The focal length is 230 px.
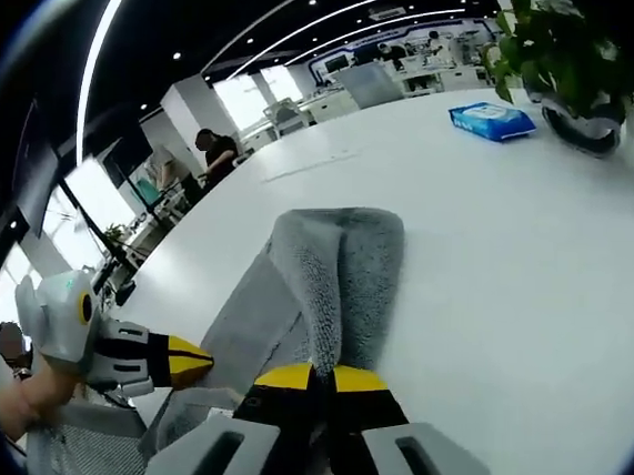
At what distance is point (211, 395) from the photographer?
0.487ft

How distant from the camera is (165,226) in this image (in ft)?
5.79

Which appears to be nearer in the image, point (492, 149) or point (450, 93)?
point (492, 149)

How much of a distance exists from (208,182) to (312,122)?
51.43 inches

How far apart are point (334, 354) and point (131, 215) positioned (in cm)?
382.9

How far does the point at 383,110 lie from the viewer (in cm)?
75.2

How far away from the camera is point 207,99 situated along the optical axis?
3032 millimetres

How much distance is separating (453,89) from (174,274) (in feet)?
8.24

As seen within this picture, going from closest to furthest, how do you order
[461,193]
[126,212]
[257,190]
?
[461,193]
[257,190]
[126,212]

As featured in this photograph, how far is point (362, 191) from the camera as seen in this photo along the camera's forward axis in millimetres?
328

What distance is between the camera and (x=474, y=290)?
0.14 m

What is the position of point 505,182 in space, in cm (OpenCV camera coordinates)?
(22.2, -6.9, 20.6)

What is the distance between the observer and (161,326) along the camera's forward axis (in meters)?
0.29

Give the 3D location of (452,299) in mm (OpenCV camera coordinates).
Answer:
(99, 44, 146)

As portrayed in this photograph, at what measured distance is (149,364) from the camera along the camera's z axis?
0.476 ft

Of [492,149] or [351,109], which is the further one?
[351,109]

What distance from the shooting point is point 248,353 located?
0.18 meters

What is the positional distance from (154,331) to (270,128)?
275.7cm

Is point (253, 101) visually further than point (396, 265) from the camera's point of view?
Yes

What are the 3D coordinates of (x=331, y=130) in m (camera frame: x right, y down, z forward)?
(0.053, -0.393, 0.794)

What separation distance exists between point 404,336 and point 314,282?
0.245 feet

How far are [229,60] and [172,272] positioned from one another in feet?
16.16

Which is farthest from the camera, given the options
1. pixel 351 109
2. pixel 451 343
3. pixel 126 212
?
pixel 126 212
